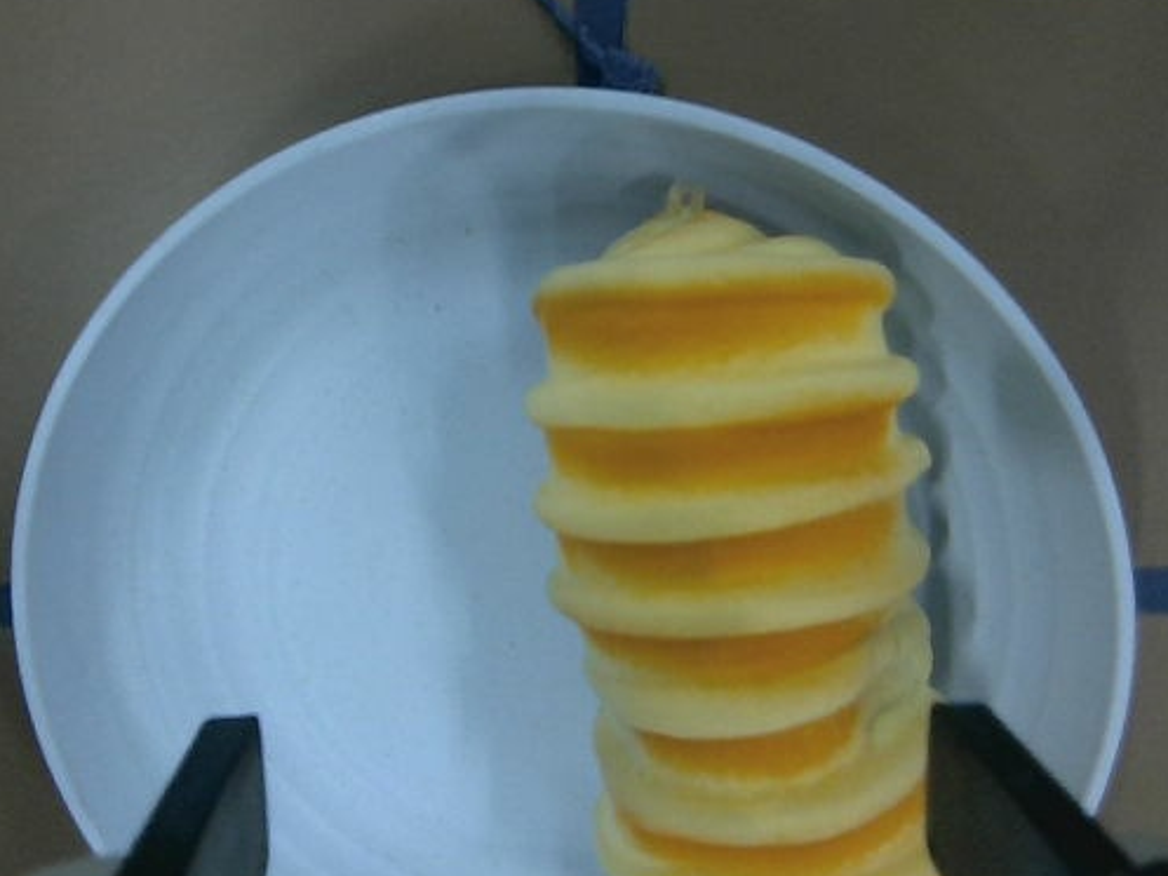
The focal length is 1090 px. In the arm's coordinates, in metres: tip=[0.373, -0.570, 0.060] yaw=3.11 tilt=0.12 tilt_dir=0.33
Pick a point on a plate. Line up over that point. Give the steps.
Plate: pixel (285, 459)
Where the gripper would land: (593, 663)
Offset right in the picture ≈ -0.063 m
Offset up in the picture ≈ 0.026 m
Picture right, in the arm's axes = (cos(yaw), sin(yaw)) = (cos(3.11), sin(3.11)) = (-1.000, 0.032)
Picture up, in the arm's axes = (-sin(yaw), cos(yaw)) = (-0.032, -1.000)
Move = offset right × picture right + offset up × picture up = -0.063 × (-1.000, 0.032) + 0.026 × (-0.032, -1.000) = (0.062, -0.028) m
Target = tip + move = (0.373, -0.570) + (0.062, -0.028) = (0.435, -0.598) m
Distance to move = √(0.062² + (-0.028)²) = 0.068 m
Lined up to begin with (within 0.02 m)? 0.068 ≥ 0.02, so no
